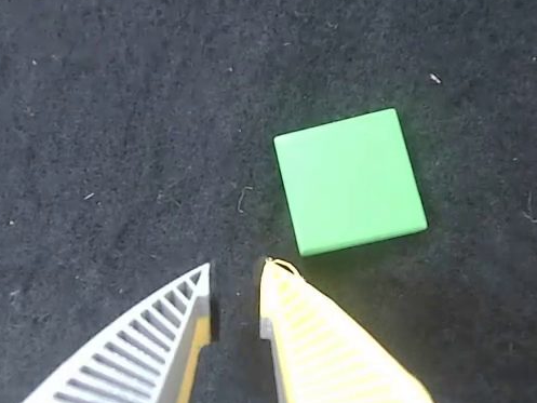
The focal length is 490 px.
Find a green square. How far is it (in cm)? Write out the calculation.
Pixel: (351, 180)
Edge pixels: (286, 197), (411, 168)
Apparent span = sqrt((411 - 286)**2 + (197 - 168)**2) = 128 px
True span ~ 3.5 cm
Depth = focal length * true span / apparent span = 490 * 3.5 / 128 = 13.4 cm
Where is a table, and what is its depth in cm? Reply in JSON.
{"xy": [68, 102], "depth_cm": 16.2}
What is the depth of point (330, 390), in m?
0.088
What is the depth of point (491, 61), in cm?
14.4
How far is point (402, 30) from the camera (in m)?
0.150
